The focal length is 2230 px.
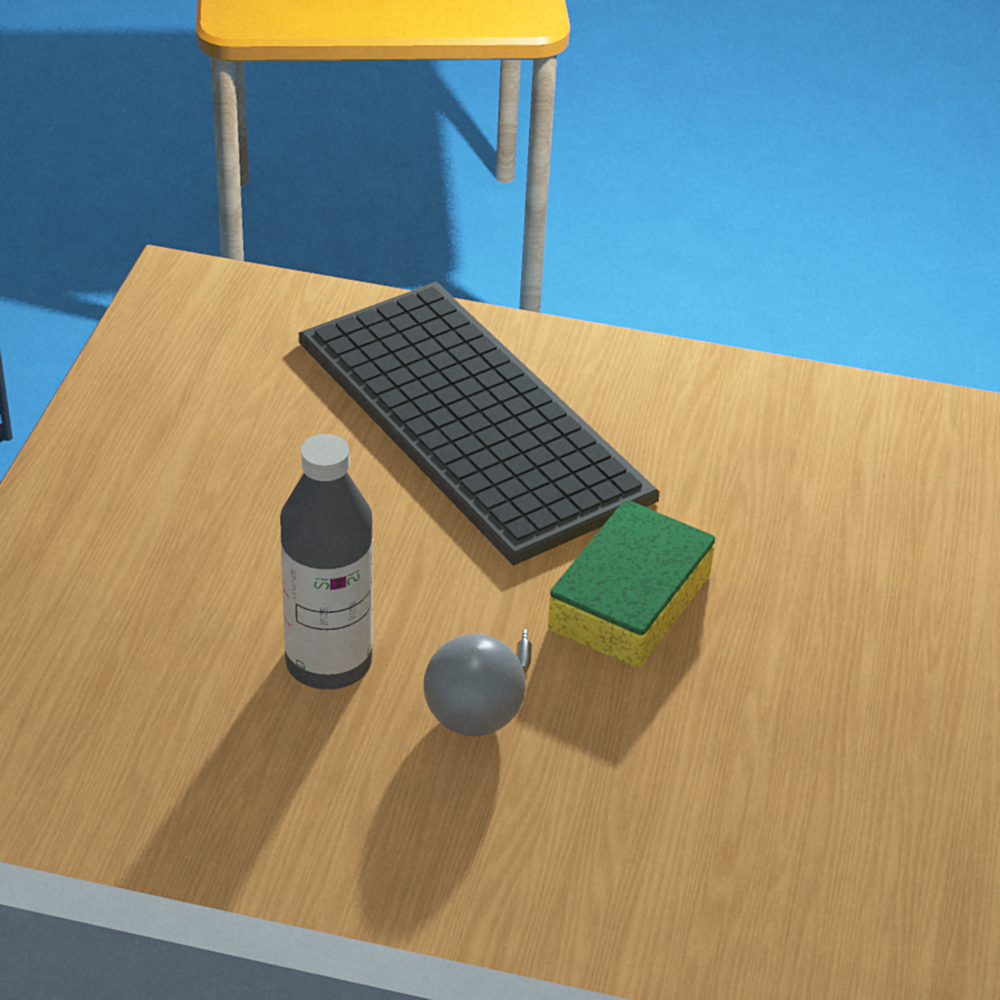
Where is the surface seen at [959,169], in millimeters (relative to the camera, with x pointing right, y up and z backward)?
(674, 485, -3275)

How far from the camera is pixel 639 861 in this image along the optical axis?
1397mm

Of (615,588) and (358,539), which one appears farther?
(615,588)

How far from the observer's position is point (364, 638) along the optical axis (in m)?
1.482

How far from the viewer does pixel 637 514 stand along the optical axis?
158.0cm

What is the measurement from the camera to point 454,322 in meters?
1.771

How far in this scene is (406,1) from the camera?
104.85 inches

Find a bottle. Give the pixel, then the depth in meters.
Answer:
[327, 570], 1.421 meters

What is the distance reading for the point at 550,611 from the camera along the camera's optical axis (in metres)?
1.530

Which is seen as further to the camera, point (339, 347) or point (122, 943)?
point (339, 347)

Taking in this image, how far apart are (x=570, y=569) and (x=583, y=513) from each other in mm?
89

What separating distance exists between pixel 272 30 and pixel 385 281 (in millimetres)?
498

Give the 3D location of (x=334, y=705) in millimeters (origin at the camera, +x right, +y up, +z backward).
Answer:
(-110, -137, -1484)

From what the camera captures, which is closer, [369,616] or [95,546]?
[369,616]

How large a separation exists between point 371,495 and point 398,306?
8.22 inches

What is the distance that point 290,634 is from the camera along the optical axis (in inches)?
58.13

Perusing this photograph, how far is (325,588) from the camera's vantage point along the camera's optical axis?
1431 millimetres

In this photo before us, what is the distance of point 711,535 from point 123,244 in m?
1.673

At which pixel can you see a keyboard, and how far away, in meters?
[477,421], 1.682 meters
